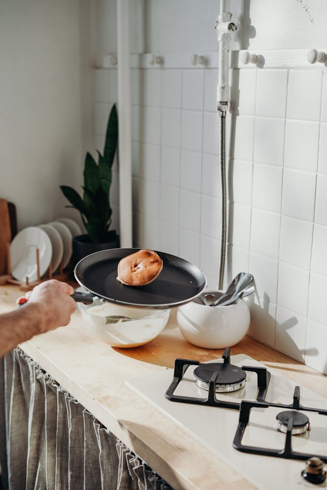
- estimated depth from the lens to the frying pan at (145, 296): 1.72 m
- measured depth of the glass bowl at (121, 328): 1.89 m
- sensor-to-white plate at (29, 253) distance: 2.38 m
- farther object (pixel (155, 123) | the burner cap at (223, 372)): Pixel (155, 123)
